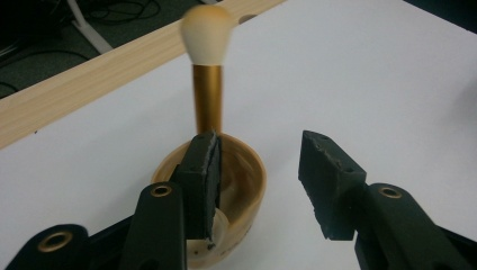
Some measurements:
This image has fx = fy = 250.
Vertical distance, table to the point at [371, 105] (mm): 0
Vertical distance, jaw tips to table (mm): 132
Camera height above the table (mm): 231
